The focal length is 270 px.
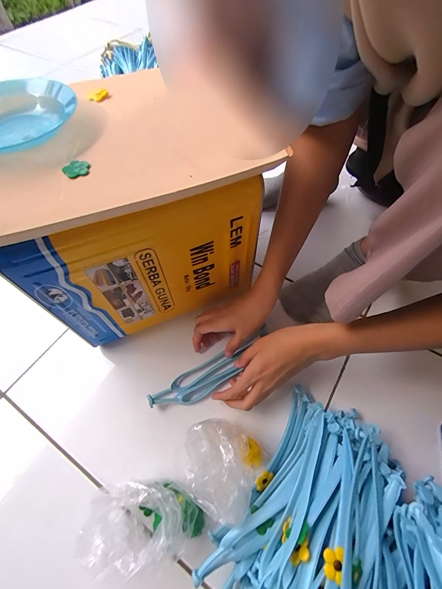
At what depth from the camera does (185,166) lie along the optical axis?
0.815ft

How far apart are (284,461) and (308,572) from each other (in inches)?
4.08

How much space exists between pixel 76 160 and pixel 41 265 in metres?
0.102

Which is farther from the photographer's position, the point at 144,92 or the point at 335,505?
the point at 144,92

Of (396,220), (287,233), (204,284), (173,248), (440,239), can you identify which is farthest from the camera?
(204,284)

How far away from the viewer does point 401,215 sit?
22.8 centimetres

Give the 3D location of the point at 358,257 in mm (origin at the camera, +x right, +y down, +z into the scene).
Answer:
(210, -57, 414)

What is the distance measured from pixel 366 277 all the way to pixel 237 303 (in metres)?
0.173

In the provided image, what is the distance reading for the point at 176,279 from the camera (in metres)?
0.344

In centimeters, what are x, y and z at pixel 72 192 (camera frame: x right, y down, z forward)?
(-13.0, -8.9, 23.7)

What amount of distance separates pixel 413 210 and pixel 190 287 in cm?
25.6

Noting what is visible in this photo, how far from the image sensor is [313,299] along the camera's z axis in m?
0.432

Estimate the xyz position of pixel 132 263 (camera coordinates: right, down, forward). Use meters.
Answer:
(-0.094, -0.033, 0.289)

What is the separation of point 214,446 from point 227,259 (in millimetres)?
216

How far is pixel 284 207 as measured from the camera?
1.096 feet

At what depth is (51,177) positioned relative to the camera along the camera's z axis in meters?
0.242

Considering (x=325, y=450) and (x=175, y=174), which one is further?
(x=325, y=450)

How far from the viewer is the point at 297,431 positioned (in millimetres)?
342

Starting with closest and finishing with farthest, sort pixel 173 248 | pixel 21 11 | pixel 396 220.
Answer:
pixel 396 220 < pixel 173 248 < pixel 21 11

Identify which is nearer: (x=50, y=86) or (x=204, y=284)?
(x=50, y=86)

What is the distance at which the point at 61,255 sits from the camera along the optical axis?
0.248 metres

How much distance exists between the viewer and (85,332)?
14.35 inches

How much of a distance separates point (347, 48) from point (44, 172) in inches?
11.04
